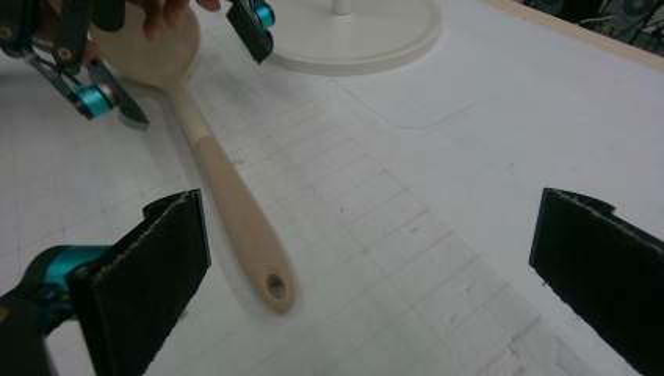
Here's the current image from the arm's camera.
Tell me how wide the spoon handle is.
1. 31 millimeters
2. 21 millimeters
2
